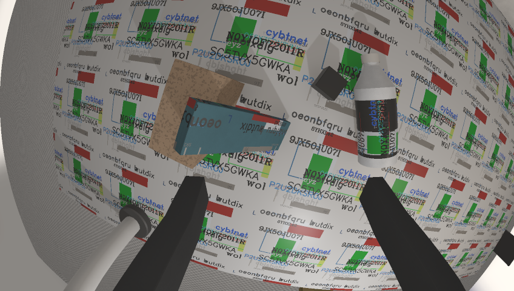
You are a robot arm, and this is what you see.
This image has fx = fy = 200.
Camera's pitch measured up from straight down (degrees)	15
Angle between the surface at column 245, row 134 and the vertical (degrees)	31
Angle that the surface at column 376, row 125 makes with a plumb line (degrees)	60
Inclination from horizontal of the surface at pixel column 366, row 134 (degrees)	59
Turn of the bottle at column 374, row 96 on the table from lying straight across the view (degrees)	81
